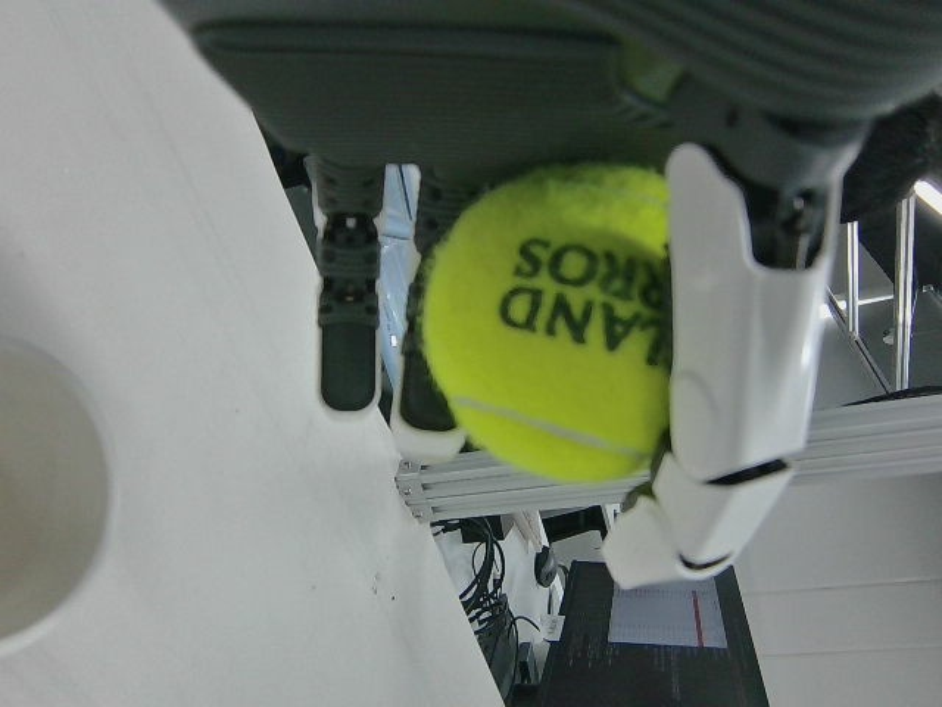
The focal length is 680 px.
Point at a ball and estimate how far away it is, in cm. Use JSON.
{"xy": [548, 327], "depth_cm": 10.3}
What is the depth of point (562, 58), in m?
0.080
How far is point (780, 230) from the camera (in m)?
0.078
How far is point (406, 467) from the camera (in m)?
0.681
